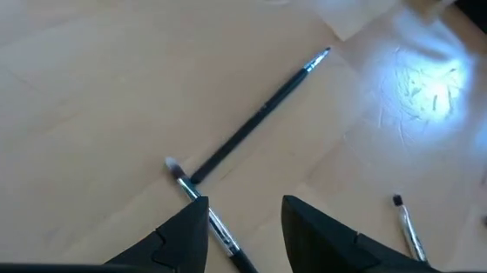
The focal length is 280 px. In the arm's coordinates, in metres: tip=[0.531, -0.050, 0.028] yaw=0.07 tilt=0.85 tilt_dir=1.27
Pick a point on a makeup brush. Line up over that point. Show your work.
Makeup brush: at (236, 255)
Spot straight below the gripper: (215, 220)
Gap right in the picture ≈ 0.010 m
Gap up in the picture ≈ -0.015 m
Picture right, in the arm's axes = (cos(yaw), sin(yaw)) = (cos(0.07), sin(0.07)) = (0.998, 0.070)
Picture up, in the arm's axes = (-sin(yaw), cos(yaw)) = (-0.070, 0.998)
Move = gap right * picture right + gap up * picture up = 0.010 * (0.998, 0.070) + (-0.015) * (-0.070, 0.998) = (0.011, -0.014) m
New position = tip + move = (0.531, -0.050) + (0.011, -0.014) = (0.542, -0.064) m
Distance to move = sqrt(0.011^2 + (-0.014)^2) = 0.018 m
Lined up to begin with (within 0.02 m)? 0.018 < 0.02, so yes
